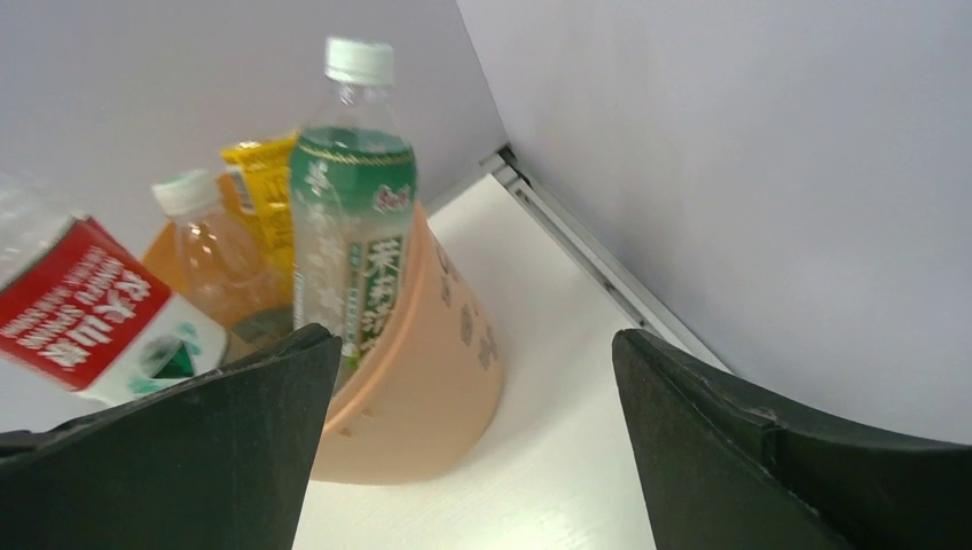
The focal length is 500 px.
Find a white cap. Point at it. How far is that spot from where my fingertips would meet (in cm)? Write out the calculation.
Where the fingertips would meet: pixel (473, 333), depth ≈ 14.9 cm
White cap: pixel (359, 63), depth ≈ 21.4 cm
Forward = object depth - fingertip depth = 21.4 - 14.9 = 6.5 cm
Right of the fingertips ≈ -5.1 cm
Down from the fingertips ≈ -10.9 cm
Total distance = √(forward² + right² + down²) = √(6.5² + (-5.1)² + (-10.9)²) = 13.7 cm
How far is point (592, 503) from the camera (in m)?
0.423
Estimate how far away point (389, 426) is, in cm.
30.9
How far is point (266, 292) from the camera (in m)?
0.311
